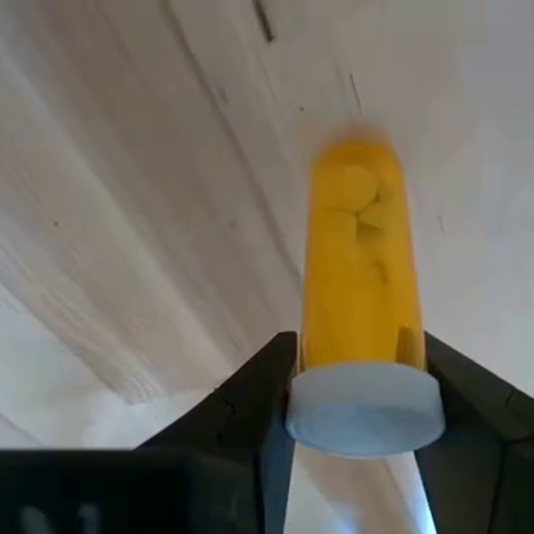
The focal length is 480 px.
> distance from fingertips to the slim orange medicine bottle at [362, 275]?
The fingertips are 2.7 cm from the slim orange medicine bottle at [362, 275].
